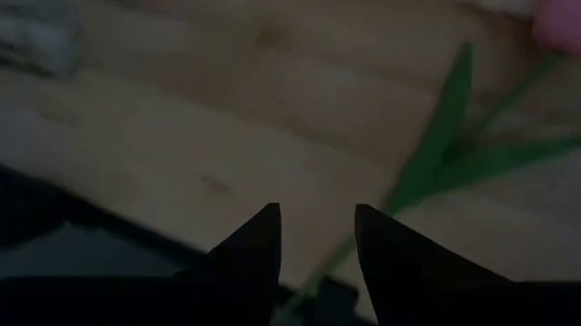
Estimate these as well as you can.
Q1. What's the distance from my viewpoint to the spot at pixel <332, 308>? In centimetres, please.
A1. 20.8

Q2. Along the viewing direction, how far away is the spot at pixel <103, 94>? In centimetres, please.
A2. 22.6

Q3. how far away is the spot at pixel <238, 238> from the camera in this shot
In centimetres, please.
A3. 7.5

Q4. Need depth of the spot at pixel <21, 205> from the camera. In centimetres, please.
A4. 21.9

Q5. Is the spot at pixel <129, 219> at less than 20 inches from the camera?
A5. yes

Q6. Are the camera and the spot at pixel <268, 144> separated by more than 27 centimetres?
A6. no

